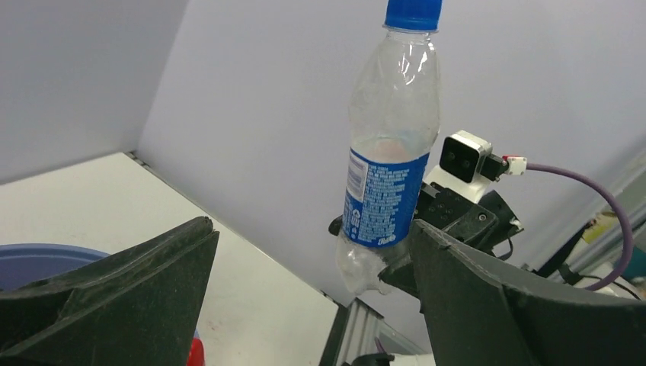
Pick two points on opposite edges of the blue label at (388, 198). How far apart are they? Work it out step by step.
Actual size ≈ 5.0 cm
Endpoints: (347, 194), (415, 202)
Apparent size = √((415 − 347)² + (202 − 194)²) = 68 px
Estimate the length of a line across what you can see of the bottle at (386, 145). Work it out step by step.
Actual size ≈ 5.1 cm
Endpoints: (351, 142), (430, 150)
Apparent size = √((430 − 351)² + (150 − 142)²) = 79 px
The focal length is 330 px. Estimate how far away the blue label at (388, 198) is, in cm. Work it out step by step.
Distance from the camera = focal length × actual size ÷ apparent size = 330 × 5.0 ÷ 68 = 24.3 cm
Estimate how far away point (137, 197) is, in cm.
77.4
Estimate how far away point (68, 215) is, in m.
0.640
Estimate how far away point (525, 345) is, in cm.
6.2
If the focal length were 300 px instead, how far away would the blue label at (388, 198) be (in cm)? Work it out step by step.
Distance from the camera = focal length × actual size ÷ apparent size = 300 × 5.0 ÷ 68 = 22.1 cm
